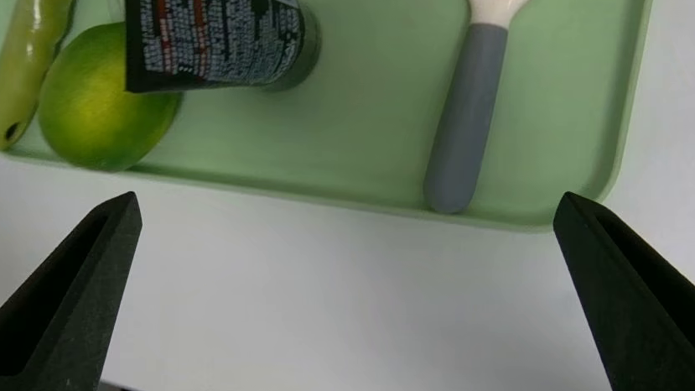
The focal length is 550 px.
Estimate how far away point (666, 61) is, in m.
0.231
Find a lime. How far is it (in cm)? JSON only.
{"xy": [102, 122], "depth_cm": 27.0}
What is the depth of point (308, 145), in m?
0.293
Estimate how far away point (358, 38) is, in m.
0.276
